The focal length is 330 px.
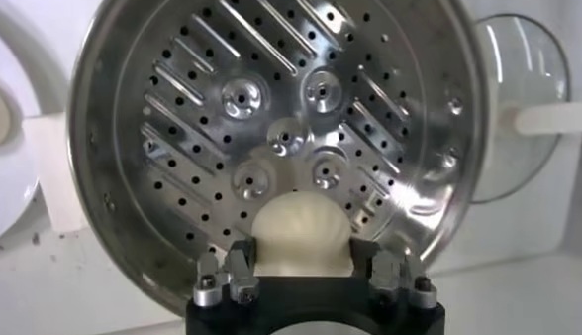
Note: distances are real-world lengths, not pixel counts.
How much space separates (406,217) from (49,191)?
0.299 metres

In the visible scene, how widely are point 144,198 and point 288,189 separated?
5.10 inches

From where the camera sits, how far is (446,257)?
56.2 cm

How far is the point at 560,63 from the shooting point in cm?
52.5

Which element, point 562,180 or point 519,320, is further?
point 562,180

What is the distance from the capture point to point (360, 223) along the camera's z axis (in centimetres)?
33.7

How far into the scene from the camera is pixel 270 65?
0.276m

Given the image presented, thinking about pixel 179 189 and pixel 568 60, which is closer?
pixel 179 189

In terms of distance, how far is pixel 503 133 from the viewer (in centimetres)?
50.0

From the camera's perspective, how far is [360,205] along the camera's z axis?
13.08 inches

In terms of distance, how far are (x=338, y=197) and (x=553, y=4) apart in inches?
18.99

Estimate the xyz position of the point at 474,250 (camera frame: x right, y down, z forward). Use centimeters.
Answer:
(32.6, 14.7, 57.4)

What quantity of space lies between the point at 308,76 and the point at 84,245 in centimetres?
36.2

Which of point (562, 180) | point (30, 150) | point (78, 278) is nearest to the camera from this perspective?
point (30, 150)

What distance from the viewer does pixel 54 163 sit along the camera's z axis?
0.697 ft

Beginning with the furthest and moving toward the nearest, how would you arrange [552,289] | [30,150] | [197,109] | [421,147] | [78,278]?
[552,289]
[78,278]
[421,147]
[197,109]
[30,150]

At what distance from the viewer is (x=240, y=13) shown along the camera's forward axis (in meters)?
0.260

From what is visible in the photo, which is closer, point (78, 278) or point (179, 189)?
point (179, 189)

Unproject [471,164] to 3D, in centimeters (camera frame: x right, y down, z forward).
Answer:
(14.7, -0.3, 26.3)

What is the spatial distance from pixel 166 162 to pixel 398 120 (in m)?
0.220

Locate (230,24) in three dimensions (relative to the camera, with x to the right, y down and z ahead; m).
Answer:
(-0.049, -0.115, 0.260)

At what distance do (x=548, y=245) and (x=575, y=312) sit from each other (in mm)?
176

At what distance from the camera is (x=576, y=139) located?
1.859 feet
